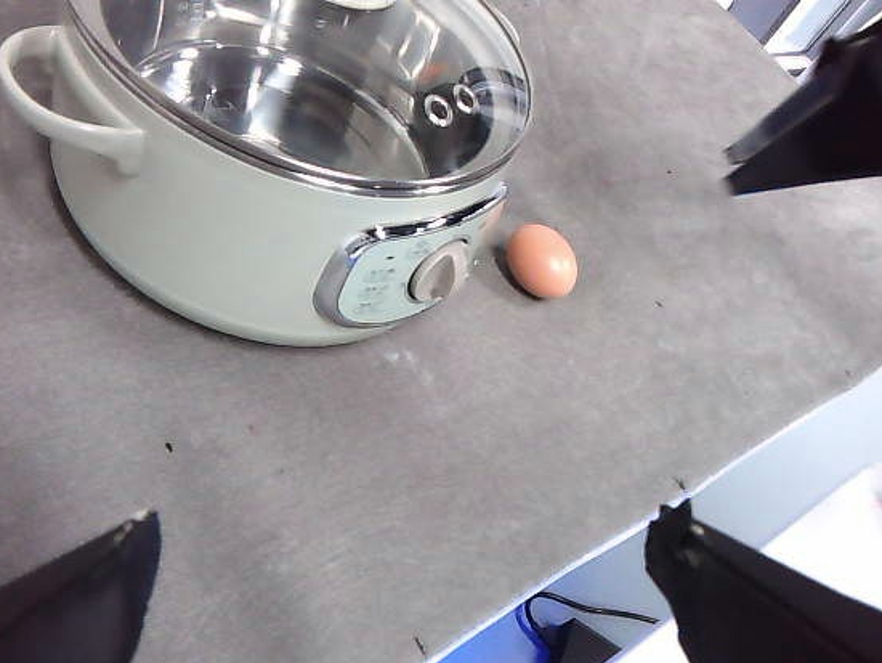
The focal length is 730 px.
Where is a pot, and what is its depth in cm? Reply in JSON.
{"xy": [284, 164], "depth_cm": 29.9}
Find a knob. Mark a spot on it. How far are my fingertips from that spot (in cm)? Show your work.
Where the fingertips would meet: at (407, 533), depth ≈ 13.3 cm
Knob: at (440, 273), depth ≈ 38.3 cm
Forward = object depth − fingertip depth = 38.3 − 13.3 = 25.0 cm
Right of the fingertips ≈ 1.7 cm
Down from the fingertips ≈ -8.6 cm
Total distance = √(forward² + right² + down²) = √(25.0² + 1.7² + (-8.6)²) = 26.5 cm
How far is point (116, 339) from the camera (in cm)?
38.4
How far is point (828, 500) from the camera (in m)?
0.52
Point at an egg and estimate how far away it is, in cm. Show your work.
Position in the image: (541, 256)
Edges: (513, 233), (570, 290)
Apparent size = √((570 − 513)² + (290 − 233)²) = 81 px
Physical size ≈ 5.8 cm
Depth = focal length × physical size / apparent size = 730 × 5.8 / 81 = 52.3 cm
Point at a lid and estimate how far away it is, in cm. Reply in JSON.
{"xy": [384, 97], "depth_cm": 46.0}
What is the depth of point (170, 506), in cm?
34.8
